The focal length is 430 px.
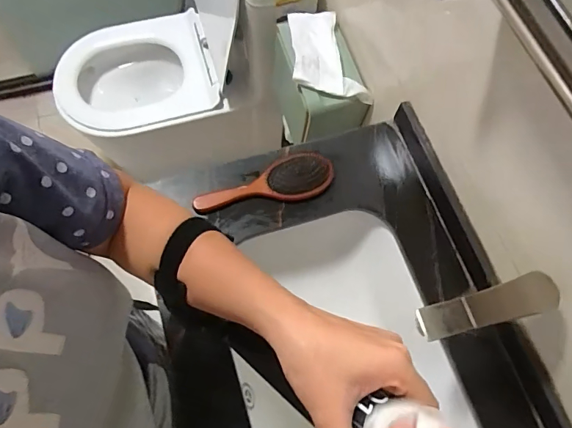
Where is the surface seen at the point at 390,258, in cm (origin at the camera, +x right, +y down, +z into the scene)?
(16.7, 7.1, 69.0)

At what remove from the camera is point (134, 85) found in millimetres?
1363

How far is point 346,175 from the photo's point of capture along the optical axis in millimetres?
756

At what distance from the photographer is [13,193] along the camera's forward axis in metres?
0.282

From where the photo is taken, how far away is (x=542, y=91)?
452 millimetres

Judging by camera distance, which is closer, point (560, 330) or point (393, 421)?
point (393, 421)

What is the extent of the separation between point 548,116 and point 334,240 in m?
0.345

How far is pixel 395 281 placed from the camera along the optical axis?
0.679 metres

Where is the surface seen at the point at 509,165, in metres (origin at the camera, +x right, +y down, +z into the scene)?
(0.287, -0.062, 0.555)

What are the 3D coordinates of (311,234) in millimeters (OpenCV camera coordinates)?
(42, 33, 699)

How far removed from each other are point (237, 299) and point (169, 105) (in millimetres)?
1044

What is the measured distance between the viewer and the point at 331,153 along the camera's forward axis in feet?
2.490

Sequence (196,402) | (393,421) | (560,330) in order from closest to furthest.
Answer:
(393,421), (560,330), (196,402)

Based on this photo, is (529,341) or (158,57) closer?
(529,341)

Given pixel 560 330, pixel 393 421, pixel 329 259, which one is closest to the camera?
pixel 393 421

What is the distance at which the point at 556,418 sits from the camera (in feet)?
1.888

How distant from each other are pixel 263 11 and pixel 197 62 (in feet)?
1.325

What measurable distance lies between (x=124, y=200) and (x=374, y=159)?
1.584ft

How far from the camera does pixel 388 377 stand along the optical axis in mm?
283

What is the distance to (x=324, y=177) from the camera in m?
0.688

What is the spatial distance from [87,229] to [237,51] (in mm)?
1108

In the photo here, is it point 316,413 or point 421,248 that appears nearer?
point 316,413

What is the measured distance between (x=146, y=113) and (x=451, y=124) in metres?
0.832
